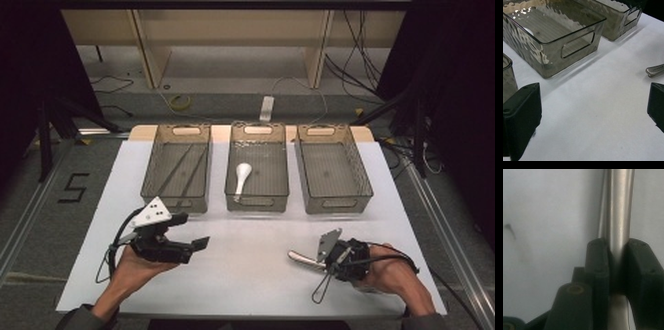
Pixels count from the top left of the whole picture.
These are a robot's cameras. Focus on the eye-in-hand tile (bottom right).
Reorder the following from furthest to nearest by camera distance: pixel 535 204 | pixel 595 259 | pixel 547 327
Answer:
pixel 535 204, pixel 595 259, pixel 547 327

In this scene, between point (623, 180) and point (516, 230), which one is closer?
point (623, 180)

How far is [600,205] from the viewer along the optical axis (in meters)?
0.120

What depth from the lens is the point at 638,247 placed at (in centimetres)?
8.7

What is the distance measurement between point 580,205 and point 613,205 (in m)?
0.037

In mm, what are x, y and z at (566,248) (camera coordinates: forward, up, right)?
(123, 1, -9)

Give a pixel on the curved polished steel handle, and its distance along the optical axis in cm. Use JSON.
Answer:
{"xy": [618, 197], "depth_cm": 8.7}

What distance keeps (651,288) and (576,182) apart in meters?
0.076

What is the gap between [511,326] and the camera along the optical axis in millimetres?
57

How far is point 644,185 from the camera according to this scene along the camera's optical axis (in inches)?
4.90

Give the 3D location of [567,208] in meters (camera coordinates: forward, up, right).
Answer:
(0.120, 0.023, -0.009)

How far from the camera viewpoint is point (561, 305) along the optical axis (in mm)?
62

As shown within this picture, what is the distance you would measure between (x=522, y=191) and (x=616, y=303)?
0.253 feet

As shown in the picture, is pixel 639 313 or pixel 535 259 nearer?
pixel 639 313

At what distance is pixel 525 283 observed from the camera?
122mm

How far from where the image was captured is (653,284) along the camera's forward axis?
70mm

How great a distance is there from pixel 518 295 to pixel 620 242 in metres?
0.068

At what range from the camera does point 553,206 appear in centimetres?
11.9
